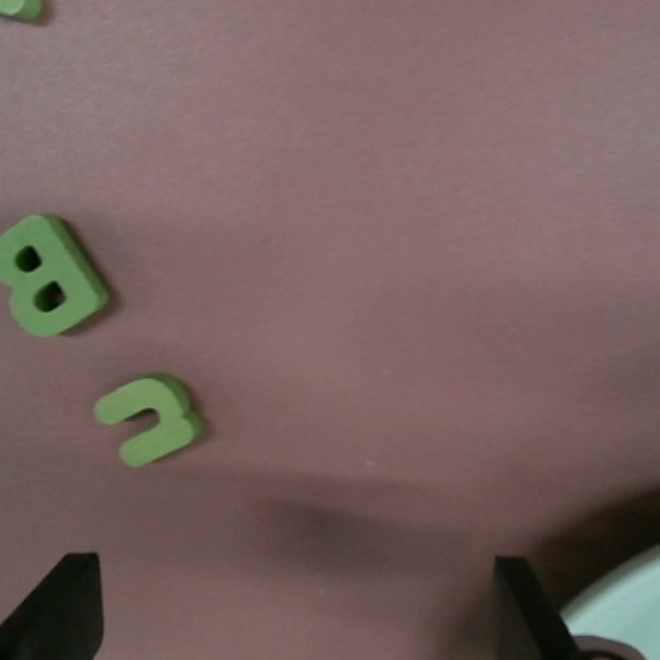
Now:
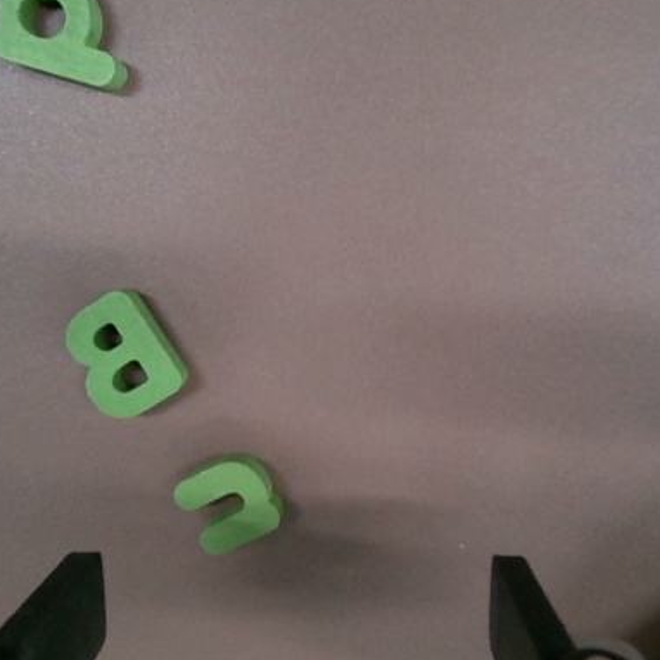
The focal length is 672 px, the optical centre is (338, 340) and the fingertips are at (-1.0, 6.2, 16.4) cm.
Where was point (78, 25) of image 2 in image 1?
out of view
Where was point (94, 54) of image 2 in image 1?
out of view
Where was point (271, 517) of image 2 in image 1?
[185, 431]
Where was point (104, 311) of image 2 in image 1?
[24, 234]
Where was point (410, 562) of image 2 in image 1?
[324, 476]
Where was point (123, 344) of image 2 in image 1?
[42, 266]
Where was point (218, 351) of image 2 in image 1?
[135, 275]
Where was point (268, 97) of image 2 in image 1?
[178, 27]
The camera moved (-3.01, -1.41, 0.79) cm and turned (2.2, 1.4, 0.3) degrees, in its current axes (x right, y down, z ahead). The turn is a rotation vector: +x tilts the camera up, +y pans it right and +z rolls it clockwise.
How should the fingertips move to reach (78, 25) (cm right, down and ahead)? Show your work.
In image 1: out of view, so can't triangulate
Depth by eye ≈ 16.3 cm
Right of the camera = (x − centre x) × depth ÷ focal length = (78 − 338) × 16.3 ÷ 672 = -6.3 cm
Down from the camera = (y − centre y) × depth ÷ focal length = (25 − 340) × 16.3 ÷ 672 = -7.6 cm
Offset = (right, down, depth) − fingertips = (-6.3, -7.6, 16.3) − (-1.0, 6.2, 16.4) = (-5.3, -13.8, -0.1) cm
Would the fingertips close on that exact spot? no
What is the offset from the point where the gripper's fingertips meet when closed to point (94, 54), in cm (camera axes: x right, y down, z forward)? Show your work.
In image 1: out of view, so can't triangulate
Depth by eye ≈ 16.4 cm
Right of the camera = (x − centre x) × depth ÷ focal length = (94 − 338) × 16.4 ÷ 672 = -6.0 cm
Down from the camera = (y − centre y) × depth ÷ focal length = (54 − 340) × 16.4 ÷ 672 = -7.0 cm
Offset = (right, down, depth) − fingertips = (-6.0, -7.0, 16.4) − (-1.0, 6.2, 16.4) = (-5.0, -13.2, 0.0) cm
Would the fingertips close on that exact spot? no
